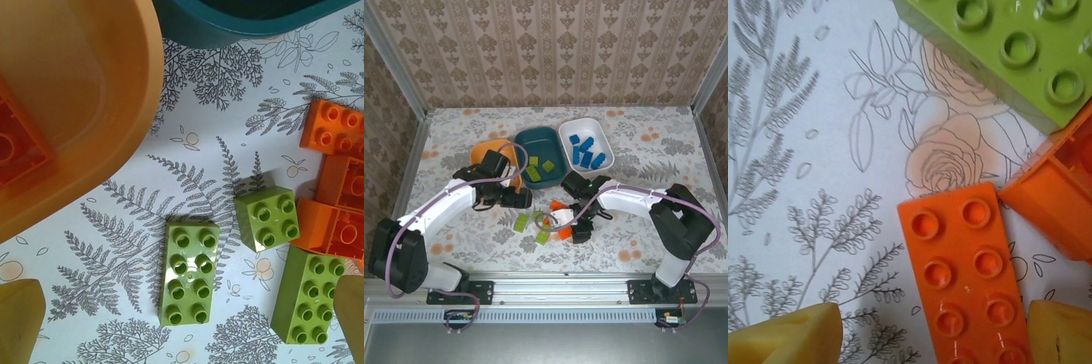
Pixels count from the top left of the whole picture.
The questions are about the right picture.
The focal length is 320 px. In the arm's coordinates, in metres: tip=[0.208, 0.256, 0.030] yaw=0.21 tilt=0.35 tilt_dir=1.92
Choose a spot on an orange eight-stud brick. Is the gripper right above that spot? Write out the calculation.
Orange eight-stud brick: at (964, 281)
Where the gripper would land: (935, 302)
Error right in the picture ≈ 0.010 m
Error up in the picture ≈ 0.007 m
Picture right, in the arm's axes = (cos(yaw), sin(yaw)) = (cos(0.21), sin(0.21)) = (0.978, 0.208)
Picture up, in the arm's axes = (-sin(yaw), cos(yaw)) = (-0.208, 0.978)
Move = error right · picture right + error up · picture up = 0.010 · (0.978, 0.208) + 0.007 · (-0.208, 0.978) = (0.008, 0.009) m
Target = tip + move = (0.208, 0.256) + (0.008, 0.009) = (0.216, 0.265) m
Length of the move = √(0.008² + 0.009²) = 0.012 m
Lined up (within 0.02 m)? 0.012 < 0.02, so yes
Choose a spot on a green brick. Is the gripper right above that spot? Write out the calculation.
Green brick: at (1026, 49)
Where the gripper would land: (935, 302)
Error right in the picture ≈ 0.026 m
Error up in the picture ≈ 0.075 m
Picture right, in the arm's axes = (cos(yaw), sin(yaw)) = (cos(0.21), sin(0.21)) = (0.978, 0.208)
Picture up, in the arm's axes = (-sin(yaw), cos(yaw)) = (-0.208, 0.978)
Move = error right · picture right + error up · picture up = 0.026 · (0.978, 0.208) + 0.075 · (-0.208, 0.978) = (0.010, 0.079) m
Target = tip + move = (0.208, 0.256) + (0.010, 0.079) = (0.218, 0.335) m
Length of the move = √(0.010² + 0.079²) = 0.080 m
Lined up (within 0.02 m)? 0.080 ≥ 0.02, so no
